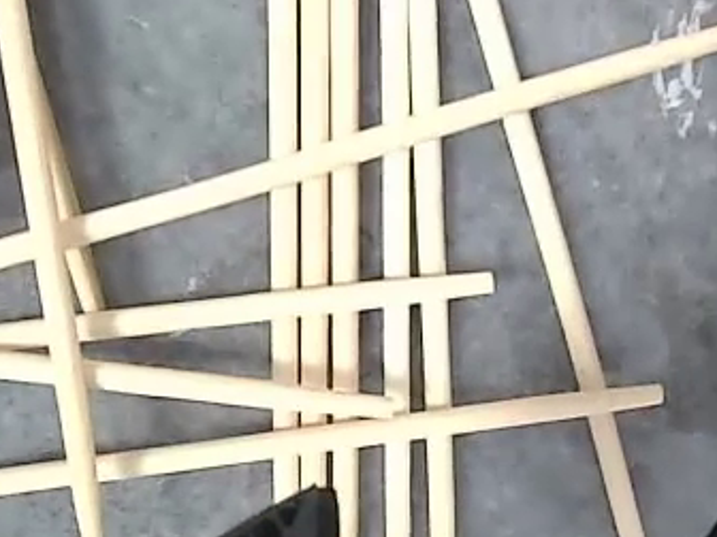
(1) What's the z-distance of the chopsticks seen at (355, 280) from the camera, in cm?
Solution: 20.1cm.
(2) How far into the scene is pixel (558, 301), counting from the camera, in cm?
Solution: 20.5cm.
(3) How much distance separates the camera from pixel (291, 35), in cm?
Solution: 19.4cm.
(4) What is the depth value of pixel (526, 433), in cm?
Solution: 21.3cm.
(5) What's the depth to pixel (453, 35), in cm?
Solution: 20.0cm.
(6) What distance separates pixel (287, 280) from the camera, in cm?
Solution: 20.0cm.
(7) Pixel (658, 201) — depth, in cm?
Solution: 20.7cm.
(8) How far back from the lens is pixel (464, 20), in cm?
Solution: 20.0cm.
